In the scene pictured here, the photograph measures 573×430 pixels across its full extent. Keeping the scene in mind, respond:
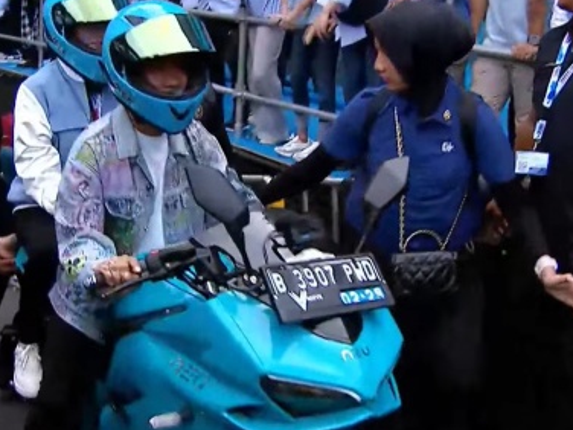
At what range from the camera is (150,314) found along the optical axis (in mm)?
3259

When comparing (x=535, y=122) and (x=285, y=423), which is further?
(x=535, y=122)

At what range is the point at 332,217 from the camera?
20.5ft

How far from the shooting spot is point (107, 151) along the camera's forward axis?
3565mm

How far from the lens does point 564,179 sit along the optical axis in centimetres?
416

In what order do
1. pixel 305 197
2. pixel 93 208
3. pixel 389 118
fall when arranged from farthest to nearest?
pixel 305 197 > pixel 389 118 > pixel 93 208

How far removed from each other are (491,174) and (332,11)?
3.55 m

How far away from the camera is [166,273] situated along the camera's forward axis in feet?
9.97

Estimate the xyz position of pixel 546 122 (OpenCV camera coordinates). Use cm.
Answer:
(94, -33, 420)

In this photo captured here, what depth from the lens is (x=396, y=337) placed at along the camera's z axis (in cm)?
304

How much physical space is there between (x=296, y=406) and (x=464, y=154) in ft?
4.99

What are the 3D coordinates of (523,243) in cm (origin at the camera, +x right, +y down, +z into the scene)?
(85, 10, 419)

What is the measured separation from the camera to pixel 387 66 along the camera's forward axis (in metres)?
4.06

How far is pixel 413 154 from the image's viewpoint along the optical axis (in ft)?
13.4

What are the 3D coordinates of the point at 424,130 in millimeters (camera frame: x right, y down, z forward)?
(487, -300, 4084)

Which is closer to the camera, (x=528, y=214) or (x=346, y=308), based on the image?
(x=346, y=308)

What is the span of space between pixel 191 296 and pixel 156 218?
24.3 inches

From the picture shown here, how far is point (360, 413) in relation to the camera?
2911mm

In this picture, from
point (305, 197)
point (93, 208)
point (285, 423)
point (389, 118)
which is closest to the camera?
point (285, 423)

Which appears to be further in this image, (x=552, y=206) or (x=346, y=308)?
(x=552, y=206)

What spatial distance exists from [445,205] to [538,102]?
0.56 meters

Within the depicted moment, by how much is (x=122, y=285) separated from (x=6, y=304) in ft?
15.3

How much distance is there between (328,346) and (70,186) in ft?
3.49
